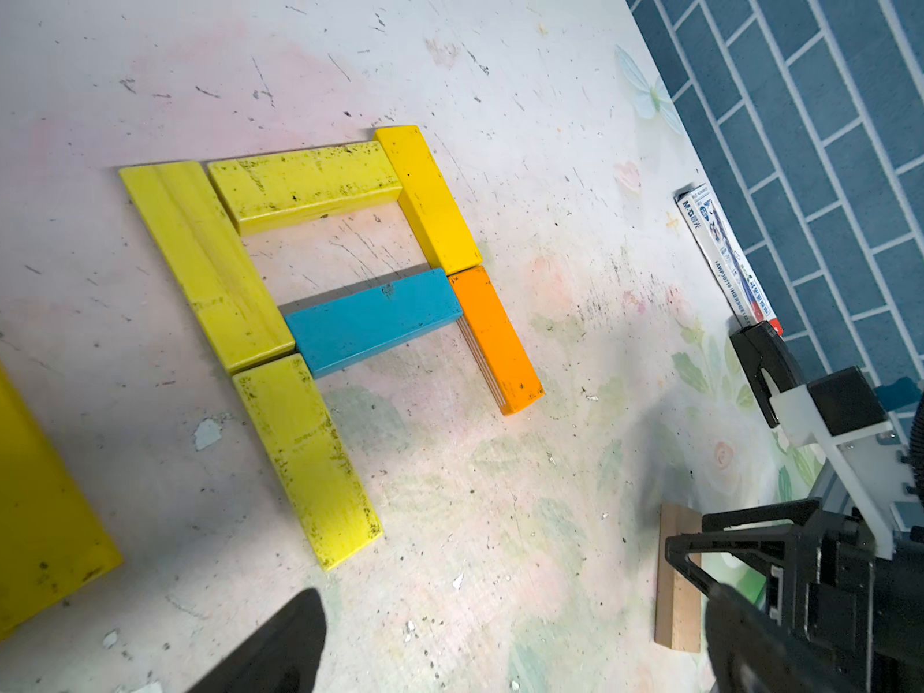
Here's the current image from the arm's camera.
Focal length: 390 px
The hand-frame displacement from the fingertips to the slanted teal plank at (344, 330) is 8.5 cm to the left, 1.7 cm up and 12.0 cm forward.
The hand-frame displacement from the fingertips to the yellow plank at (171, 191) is 14.9 cm to the left, 7.7 cm up and 12.2 cm forward.
